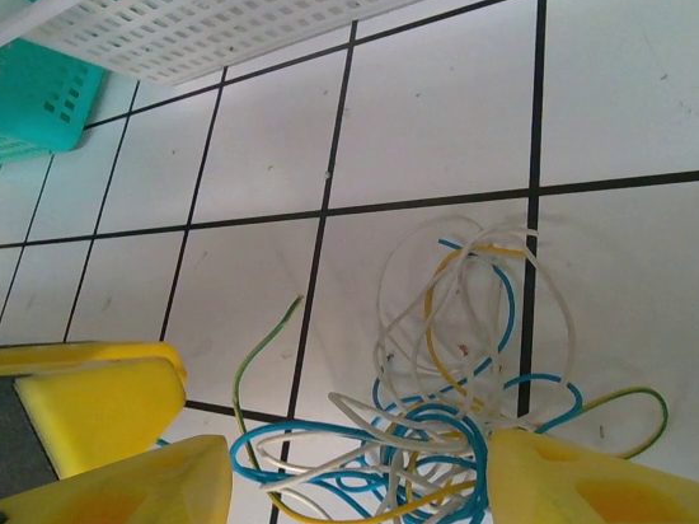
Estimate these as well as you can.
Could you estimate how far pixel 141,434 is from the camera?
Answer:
0.12 m
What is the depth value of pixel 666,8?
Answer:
0.19 m
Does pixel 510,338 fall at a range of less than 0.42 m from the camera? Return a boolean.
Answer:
true
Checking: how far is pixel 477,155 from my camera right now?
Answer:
0.21 m
